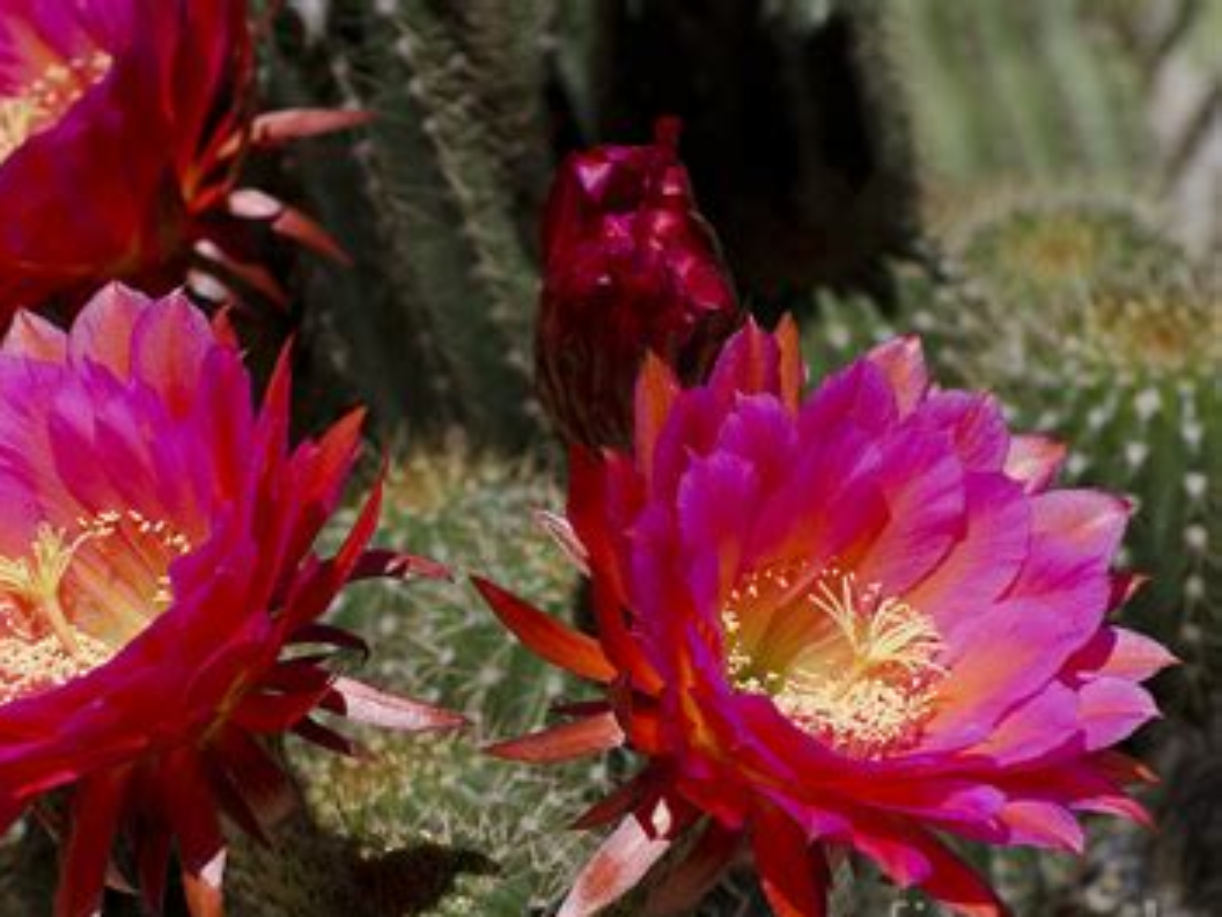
Going straight from the flower center @ (71, 595) to the orange-tinged petal @ (546, 633) covers 9.5 cm.
The red flower bud @ (626, 283) has a depth from the camera of 74.7 cm.
The flower center @ (71, 595) appears at a camera distance of 72.6 cm.
